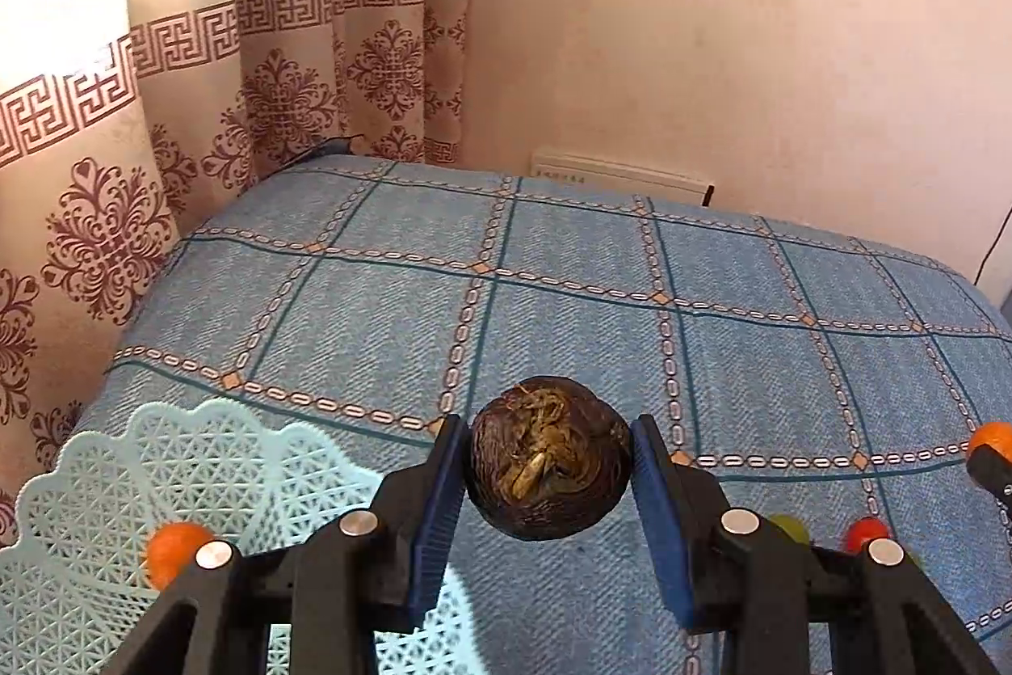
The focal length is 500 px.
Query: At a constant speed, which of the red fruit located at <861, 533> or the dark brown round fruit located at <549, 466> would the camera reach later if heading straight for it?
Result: The red fruit.
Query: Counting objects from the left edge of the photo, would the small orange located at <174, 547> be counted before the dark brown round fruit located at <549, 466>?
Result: Yes.
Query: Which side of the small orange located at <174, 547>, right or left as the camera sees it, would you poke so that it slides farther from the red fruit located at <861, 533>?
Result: Right.
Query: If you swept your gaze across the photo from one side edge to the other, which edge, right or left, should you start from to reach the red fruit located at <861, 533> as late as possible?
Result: Left.
